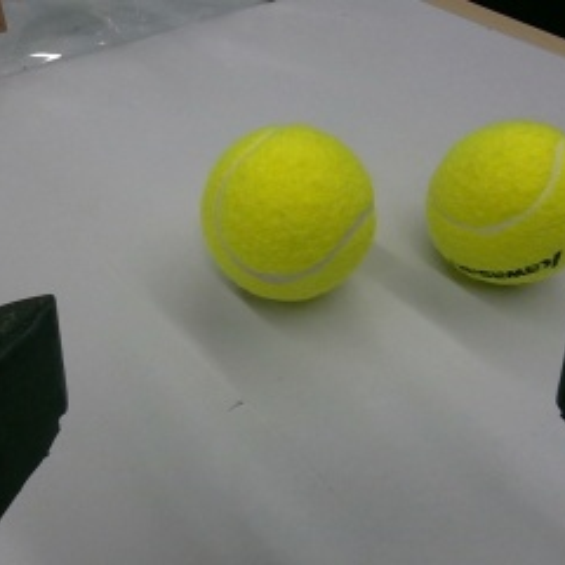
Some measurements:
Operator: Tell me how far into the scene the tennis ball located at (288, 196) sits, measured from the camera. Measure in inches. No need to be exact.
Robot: about 7 inches
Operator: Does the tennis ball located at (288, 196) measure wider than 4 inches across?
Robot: nope
